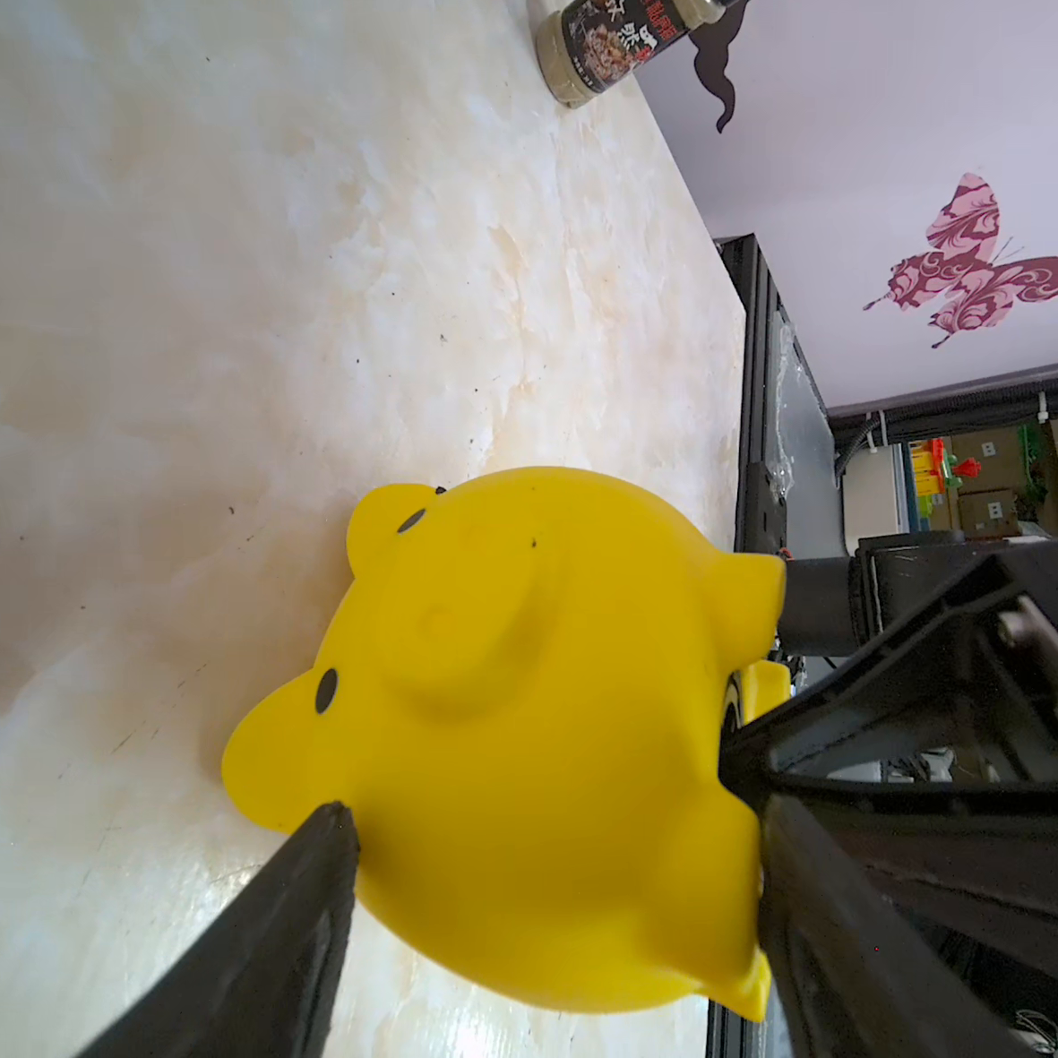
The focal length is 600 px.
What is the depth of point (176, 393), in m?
0.134
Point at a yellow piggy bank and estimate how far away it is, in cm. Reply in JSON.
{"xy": [504, 709], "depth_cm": 9.7}
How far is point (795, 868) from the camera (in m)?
0.082
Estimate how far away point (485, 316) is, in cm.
22.4
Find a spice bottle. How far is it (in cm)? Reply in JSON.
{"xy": [606, 33], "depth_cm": 27.1}
